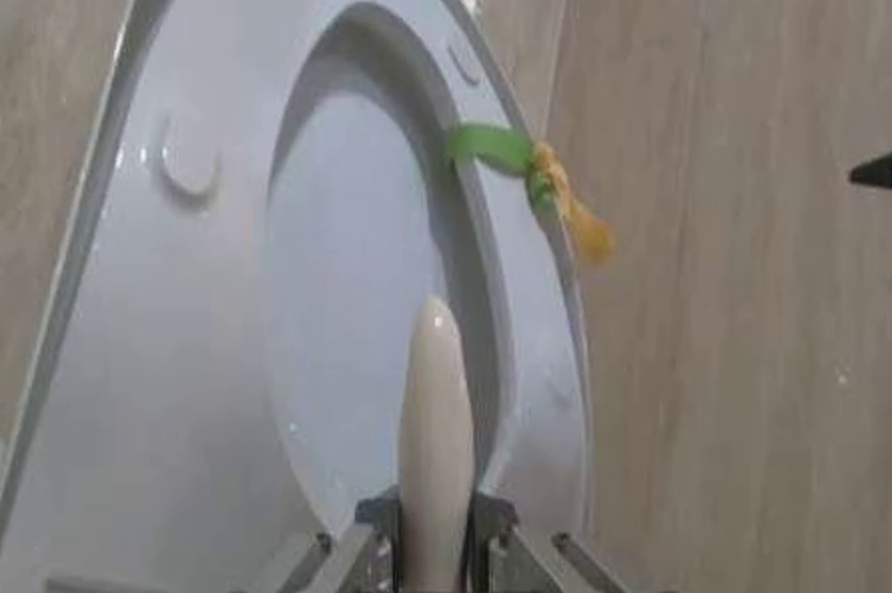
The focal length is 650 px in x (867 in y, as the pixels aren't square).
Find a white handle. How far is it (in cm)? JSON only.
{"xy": [437, 429], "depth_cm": 17.7}
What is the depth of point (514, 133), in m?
0.54
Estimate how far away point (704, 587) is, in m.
0.72
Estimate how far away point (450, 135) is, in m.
0.53
